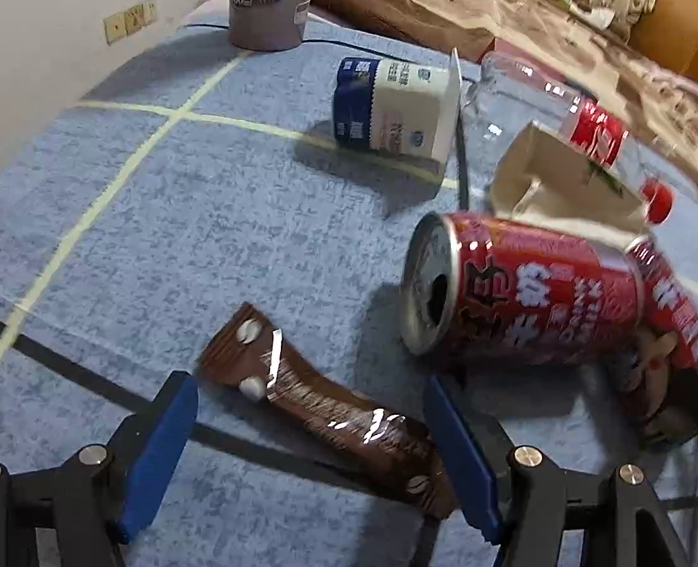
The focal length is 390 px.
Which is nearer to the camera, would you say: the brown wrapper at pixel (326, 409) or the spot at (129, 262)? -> the brown wrapper at pixel (326, 409)
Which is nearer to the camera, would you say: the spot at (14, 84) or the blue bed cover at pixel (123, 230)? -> the blue bed cover at pixel (123, 230)
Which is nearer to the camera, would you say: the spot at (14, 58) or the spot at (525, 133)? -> the spot at (525, 133)
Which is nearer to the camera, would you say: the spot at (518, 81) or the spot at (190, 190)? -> the spot at (190, 190)
